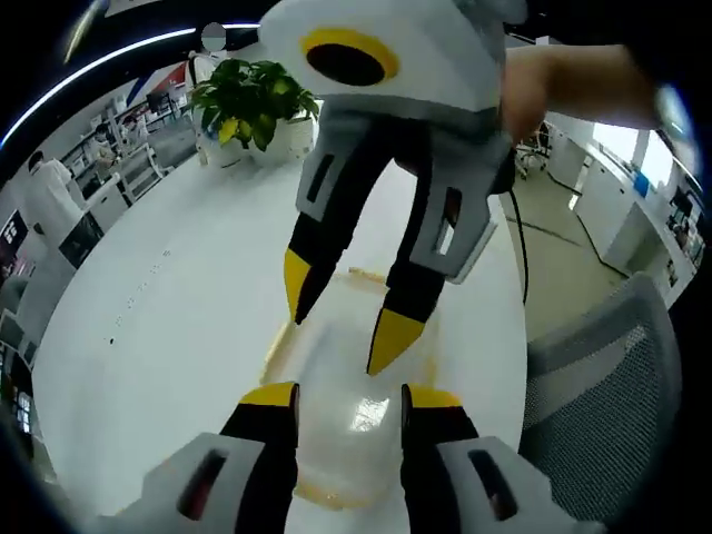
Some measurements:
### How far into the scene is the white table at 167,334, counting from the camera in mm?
The camera's distance to the white table at 167,334 comes out to 253 mm.

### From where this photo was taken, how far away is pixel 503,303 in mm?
The z-distance from the camera to pixel 503,303 is 259 mm.

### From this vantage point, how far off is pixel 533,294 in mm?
The z-distance from the camera to pixel 533,294 is 1230 mm.

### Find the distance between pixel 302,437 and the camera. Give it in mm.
The range from the camera to pixel 302,437 is 179 mm.

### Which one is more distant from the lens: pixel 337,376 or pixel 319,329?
Looking at pixel 337,376 and pixel 319,329, the one further back is pixel 319,329.

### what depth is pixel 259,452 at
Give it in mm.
Looking through the camera, pixel 259,452 is about 50 mm away.

